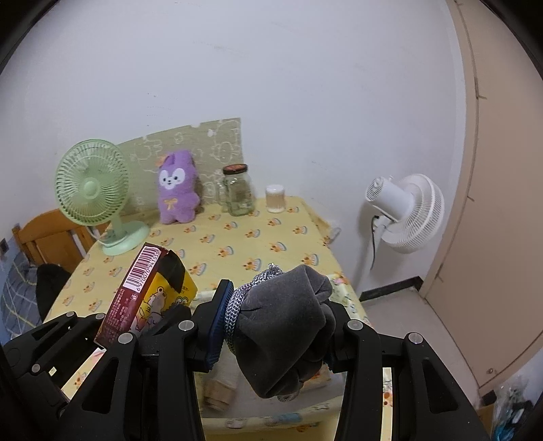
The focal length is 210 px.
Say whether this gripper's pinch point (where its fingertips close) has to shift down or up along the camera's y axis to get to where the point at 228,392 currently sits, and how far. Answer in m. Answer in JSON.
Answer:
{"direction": "down", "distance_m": 0.152}

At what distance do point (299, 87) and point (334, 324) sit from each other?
67.4 centimetres

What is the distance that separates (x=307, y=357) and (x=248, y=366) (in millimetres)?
27

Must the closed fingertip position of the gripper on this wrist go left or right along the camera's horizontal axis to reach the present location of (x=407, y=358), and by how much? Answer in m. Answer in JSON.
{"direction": "right", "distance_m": 0.050}

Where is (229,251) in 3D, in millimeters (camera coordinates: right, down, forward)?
(-91, 42, 465)

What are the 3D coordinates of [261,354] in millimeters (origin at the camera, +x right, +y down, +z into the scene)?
(-3, 50, 75)

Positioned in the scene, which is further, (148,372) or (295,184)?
(295,184)

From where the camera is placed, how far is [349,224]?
819 millimetres

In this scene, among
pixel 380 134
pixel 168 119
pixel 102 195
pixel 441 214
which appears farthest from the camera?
pixel 380 134

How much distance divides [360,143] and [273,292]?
0.732 meters

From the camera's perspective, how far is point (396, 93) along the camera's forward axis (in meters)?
0.543

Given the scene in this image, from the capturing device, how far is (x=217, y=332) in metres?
0.080

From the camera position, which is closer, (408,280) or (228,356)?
(228,356)

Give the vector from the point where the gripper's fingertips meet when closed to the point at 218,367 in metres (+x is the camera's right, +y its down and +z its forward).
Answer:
(-0.067, 0.136, 0.091)

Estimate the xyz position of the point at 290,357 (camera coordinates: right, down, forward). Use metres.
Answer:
(0.008, 0.047, 0.069)

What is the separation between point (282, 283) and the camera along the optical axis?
0.274 feet

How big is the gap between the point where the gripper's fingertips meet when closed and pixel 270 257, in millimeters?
308

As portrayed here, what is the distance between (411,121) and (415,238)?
477 mm

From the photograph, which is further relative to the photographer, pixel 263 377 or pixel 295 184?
pixel 295 184

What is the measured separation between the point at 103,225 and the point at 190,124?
1.685 feet

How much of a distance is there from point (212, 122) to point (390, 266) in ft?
3.586

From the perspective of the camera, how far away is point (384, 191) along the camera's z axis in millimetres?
557

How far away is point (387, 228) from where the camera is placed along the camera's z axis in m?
0.650

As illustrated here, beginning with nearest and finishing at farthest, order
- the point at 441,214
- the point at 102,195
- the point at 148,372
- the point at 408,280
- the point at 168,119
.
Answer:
1. the point at 148,372
2. the point at 102,195
3. the point at 441,214
4. the point at 168,119
5. the point at 408,280

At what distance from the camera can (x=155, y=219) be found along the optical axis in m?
0.635

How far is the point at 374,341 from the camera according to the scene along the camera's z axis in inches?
2.53

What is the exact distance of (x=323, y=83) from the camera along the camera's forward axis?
0.530 meters
